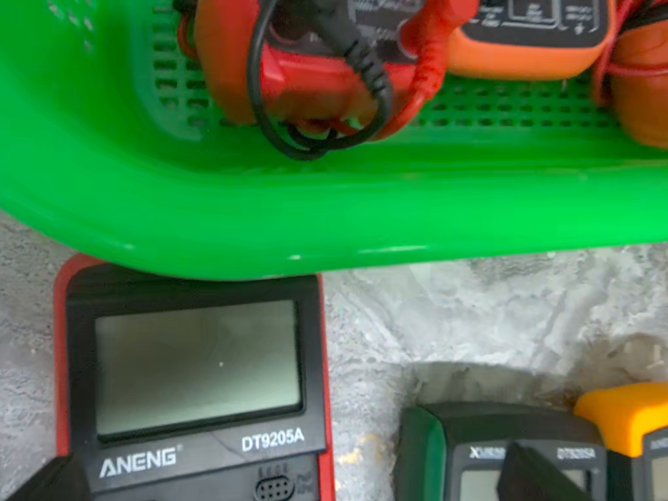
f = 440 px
the red multimeter @ (200, 430) lateral displacement (cm; use signs: + is right) = -3
axial distance tip to the red multimeter @ (200, 430) (cm) = 3
